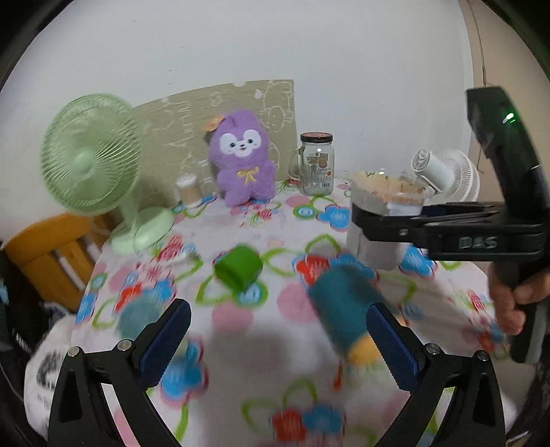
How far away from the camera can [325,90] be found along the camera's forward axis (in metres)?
0.464

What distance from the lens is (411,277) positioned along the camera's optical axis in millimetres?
261

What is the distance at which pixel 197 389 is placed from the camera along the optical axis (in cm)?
16.9

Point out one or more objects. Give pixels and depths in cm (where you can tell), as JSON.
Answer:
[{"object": "white fan", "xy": [447, 175], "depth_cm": 52.3}, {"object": "green fan", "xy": [92, 154]}, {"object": "small cup", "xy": [188, 191], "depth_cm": 46.2}, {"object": "green block", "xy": [238, 268], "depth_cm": 25.0}, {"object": "purple plush", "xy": [242, 158], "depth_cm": 41.9}, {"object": "glass jar", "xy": [316, 163]}]

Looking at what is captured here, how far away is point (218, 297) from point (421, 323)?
0.876ft

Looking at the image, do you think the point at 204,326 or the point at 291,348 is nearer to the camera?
the point at 291,348

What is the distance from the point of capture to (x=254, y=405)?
0.157 metres

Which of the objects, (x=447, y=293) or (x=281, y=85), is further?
(x=281, y=85)

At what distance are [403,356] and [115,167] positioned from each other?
39.3 centimetres

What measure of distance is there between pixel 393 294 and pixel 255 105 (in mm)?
493

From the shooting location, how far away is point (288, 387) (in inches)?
6.72

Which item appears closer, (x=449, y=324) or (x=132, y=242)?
(x=449, y=324)

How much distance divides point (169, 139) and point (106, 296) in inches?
14.69

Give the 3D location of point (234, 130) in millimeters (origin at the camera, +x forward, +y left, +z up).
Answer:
(415, 93, 241)

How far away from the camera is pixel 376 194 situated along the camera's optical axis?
0.463 feet

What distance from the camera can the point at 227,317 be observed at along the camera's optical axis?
9.60 inches

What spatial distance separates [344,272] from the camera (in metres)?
0.219

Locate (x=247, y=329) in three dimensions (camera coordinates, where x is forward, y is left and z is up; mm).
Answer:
(229, 34, -104)
